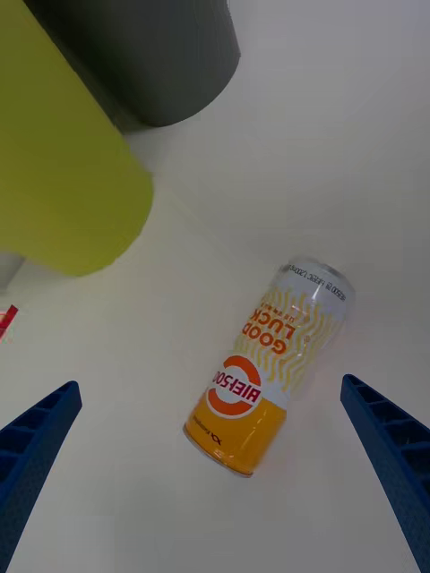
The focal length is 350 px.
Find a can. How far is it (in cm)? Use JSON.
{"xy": [267, 363], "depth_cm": 20.7}
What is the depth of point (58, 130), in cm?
26.3
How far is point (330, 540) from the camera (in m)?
0.195
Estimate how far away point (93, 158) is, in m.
0.298
